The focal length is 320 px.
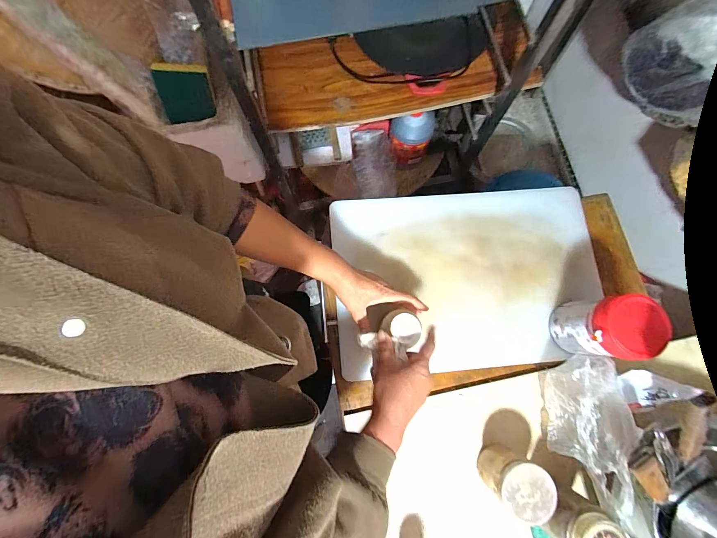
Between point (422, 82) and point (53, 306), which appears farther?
point (422, 82)

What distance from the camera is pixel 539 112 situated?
3.806 ft

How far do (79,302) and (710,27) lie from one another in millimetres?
869

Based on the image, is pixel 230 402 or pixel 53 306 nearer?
pixel 53 306

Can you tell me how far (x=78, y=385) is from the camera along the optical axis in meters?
0.155

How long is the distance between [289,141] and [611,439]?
3.016 ft

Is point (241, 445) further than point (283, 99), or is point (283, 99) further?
point (283, 99)

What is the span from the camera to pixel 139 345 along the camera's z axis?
0.173 m

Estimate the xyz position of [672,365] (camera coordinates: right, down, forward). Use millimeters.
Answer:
(618, 190, 639)

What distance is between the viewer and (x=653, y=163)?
0.796 meters

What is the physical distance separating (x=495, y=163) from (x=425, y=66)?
49.4cm

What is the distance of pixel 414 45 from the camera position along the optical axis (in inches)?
33.49

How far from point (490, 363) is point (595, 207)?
407 mm

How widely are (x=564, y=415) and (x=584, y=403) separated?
71 millimetres

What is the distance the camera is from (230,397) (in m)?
0.253

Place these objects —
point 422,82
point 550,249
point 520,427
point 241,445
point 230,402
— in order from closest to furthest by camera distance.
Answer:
1. point 241,445
2. point 230,402
3. point 520,427
4. point 550,249
5. point 422,82

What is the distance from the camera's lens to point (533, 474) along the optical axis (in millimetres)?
494

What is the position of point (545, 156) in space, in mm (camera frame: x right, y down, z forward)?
(657, -396, 1140)

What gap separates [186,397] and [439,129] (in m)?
1.087

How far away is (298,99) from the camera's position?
0.867 m

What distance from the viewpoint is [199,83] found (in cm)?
72.5

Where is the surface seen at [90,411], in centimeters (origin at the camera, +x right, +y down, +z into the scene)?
(-14.0, 7.4, 16.9)

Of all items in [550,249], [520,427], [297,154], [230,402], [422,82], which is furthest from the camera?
[297,154]
